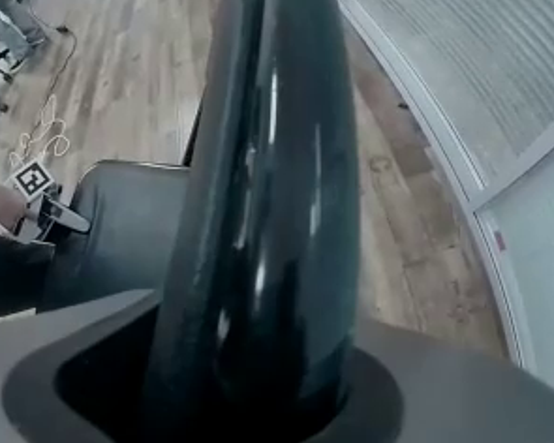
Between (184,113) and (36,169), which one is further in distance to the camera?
(184,113)

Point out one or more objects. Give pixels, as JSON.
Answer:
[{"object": "backrest", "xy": [263, 168]}]

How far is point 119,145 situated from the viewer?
3.553ft

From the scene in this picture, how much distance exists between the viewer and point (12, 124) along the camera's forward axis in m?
1.309

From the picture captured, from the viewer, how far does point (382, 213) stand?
855 millimetres

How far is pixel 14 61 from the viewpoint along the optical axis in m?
1.529

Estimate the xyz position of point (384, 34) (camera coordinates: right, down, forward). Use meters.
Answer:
(0.431, -0.663, 0.908)

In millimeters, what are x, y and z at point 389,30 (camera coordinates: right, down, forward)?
(435, -648, 864)

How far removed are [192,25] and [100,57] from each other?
649mm

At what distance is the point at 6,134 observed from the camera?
129.4cm

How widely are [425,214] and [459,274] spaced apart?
19.5 cm

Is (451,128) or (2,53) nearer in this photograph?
(451,128)

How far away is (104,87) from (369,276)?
1.517m

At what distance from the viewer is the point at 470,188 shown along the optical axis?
2.537ft

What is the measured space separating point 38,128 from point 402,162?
6.118ft

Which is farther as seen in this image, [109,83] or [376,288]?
[109,83]

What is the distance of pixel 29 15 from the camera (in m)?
1.335

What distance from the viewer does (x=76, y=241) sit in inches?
19.21
